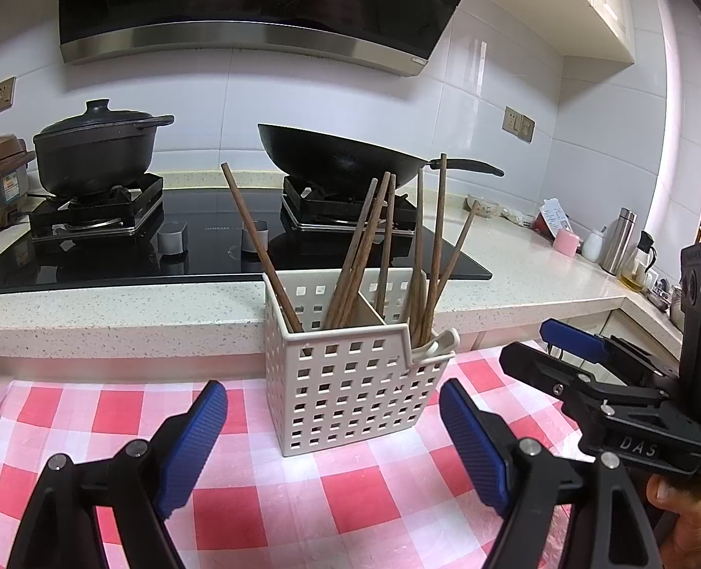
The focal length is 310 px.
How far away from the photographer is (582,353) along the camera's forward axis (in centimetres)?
18.2

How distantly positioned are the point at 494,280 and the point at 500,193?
0.774 m

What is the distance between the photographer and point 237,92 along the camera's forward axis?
2.080ft

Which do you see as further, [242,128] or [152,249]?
[242,128]

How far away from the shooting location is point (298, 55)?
0.633 m

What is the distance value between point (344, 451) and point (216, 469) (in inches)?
4.74

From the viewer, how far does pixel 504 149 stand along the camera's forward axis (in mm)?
973

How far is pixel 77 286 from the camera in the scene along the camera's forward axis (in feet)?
0.815

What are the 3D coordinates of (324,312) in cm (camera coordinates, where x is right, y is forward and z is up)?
(-2.3, 27.4, -2.4)

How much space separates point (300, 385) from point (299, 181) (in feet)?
1.404

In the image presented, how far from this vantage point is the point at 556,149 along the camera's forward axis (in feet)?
3.295

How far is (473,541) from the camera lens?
18.6 cm

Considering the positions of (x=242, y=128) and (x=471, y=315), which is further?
(x=242, y=128)

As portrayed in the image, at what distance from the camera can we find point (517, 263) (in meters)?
0.583

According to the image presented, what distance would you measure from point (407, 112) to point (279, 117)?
0.368m

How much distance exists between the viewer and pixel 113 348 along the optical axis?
222 mm

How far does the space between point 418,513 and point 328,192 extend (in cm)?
45.3

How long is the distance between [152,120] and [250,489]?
19.45 inches

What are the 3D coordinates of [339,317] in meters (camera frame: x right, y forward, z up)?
(-0.009, 0.255, -0.027)

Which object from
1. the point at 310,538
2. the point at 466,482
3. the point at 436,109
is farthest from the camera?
the point at 436,109

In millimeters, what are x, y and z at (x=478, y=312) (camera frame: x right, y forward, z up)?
(159, 365, -32)

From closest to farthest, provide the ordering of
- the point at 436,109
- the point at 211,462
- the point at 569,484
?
the point at 569,484 < the point at 211,462 < the point at 436,109

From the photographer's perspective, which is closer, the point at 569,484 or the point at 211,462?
the point at 569,484
